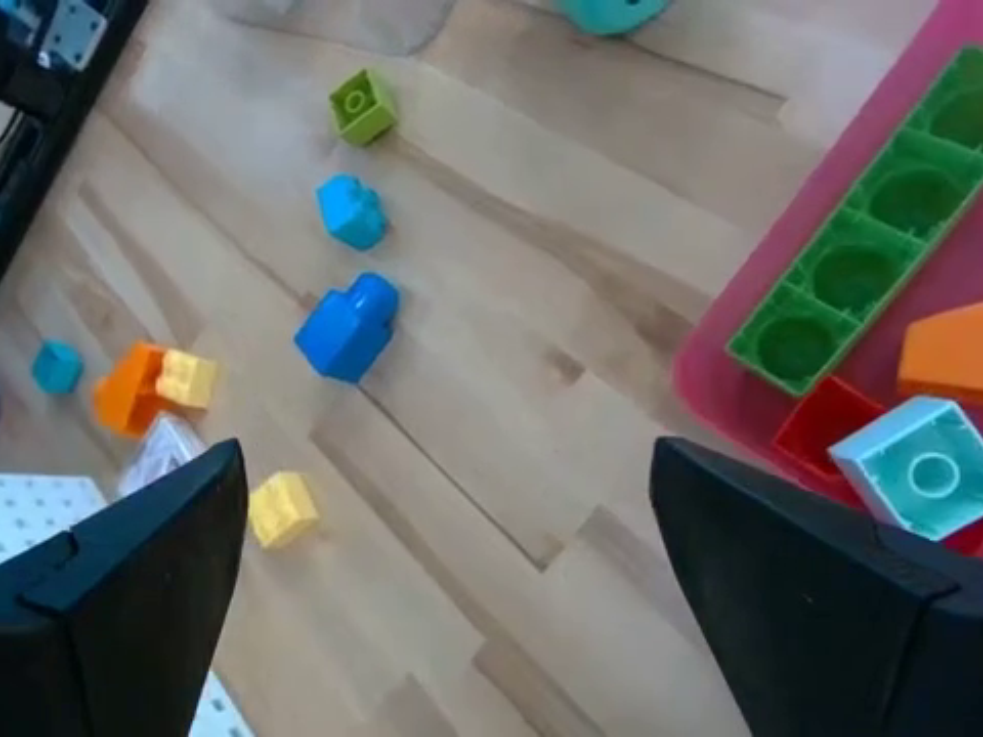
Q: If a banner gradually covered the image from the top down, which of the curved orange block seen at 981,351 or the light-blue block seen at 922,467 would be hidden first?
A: the curved orange block
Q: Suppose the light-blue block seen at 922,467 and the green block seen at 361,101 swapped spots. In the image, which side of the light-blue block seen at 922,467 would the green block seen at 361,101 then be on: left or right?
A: right
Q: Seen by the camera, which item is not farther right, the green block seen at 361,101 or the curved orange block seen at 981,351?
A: the green block
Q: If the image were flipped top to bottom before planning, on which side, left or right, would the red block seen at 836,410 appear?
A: right
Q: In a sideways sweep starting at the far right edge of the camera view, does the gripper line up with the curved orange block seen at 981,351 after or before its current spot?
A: before
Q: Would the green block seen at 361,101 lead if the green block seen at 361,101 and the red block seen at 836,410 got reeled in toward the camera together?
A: no
